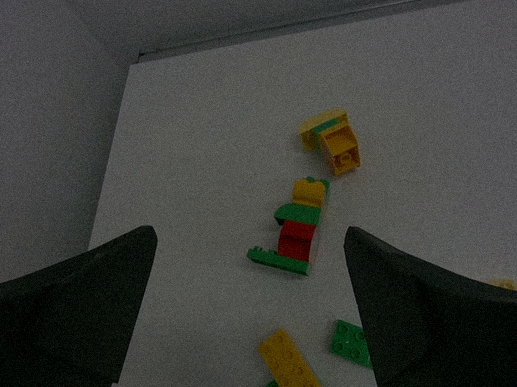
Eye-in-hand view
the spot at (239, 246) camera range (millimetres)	380
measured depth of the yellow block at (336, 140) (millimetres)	352
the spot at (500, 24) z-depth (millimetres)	420
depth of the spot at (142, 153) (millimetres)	474
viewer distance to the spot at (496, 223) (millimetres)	325
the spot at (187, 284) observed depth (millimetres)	375
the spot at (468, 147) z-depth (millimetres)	364
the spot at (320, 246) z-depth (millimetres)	358
